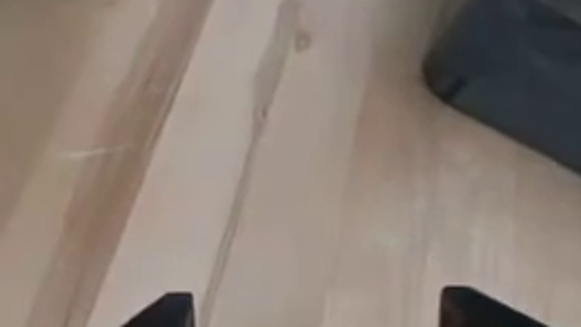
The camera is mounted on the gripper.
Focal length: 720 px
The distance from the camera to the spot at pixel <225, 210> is 33.1 centimeters.
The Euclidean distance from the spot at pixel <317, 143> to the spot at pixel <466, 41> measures 9.4 centimeters.
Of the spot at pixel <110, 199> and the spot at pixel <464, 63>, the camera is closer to the spot at pixel <110, 199>.
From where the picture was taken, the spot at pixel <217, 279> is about 31.2 centimeters away.
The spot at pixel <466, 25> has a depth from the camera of 37.9 centimeters.
